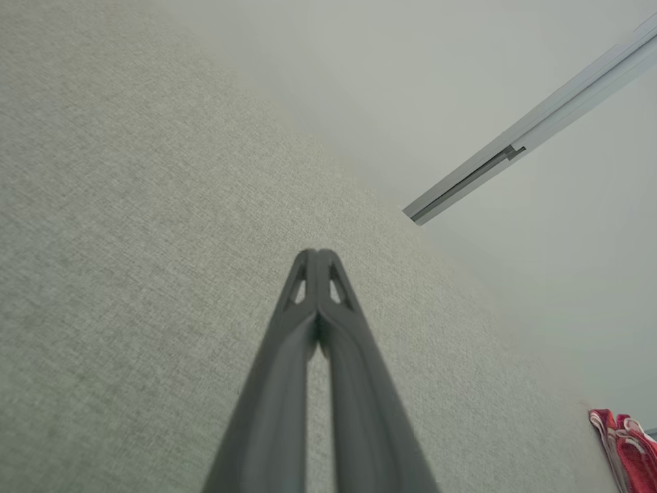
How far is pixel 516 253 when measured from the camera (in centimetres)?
78.6

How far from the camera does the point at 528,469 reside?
11.36 inches

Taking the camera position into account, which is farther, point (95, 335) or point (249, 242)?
point (249, 242)

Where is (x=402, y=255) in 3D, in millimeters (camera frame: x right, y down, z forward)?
(80, 9, 363)

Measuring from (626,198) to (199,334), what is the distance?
2.736 ft

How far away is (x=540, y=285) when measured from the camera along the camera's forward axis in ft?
2.690

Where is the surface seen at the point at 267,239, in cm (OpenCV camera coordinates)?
(-4.4, -0.5, 23.9)

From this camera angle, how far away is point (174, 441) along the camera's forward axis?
0.143 metres

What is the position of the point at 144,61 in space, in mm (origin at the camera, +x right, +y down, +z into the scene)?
(-155, -156, 271)

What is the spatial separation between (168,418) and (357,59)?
25.39 inches

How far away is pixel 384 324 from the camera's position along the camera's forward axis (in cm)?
27.0

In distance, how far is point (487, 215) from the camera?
2.461ft

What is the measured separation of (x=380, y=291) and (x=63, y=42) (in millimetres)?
305

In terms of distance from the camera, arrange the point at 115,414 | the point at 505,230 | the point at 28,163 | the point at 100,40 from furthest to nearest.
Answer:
1. the point at 505,230
2. the point at 100,40
3. the point at 28,163
4. the point at 115,414

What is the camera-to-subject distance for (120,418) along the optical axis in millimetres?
135

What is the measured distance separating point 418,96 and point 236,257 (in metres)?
0.559

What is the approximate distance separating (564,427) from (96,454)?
466 mm

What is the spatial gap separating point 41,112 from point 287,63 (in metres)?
0.547

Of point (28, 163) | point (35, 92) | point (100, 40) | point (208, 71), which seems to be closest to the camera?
point (28, 163)

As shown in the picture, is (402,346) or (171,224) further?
(402,346)

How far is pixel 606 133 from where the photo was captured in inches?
23.60

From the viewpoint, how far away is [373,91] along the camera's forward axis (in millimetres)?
641
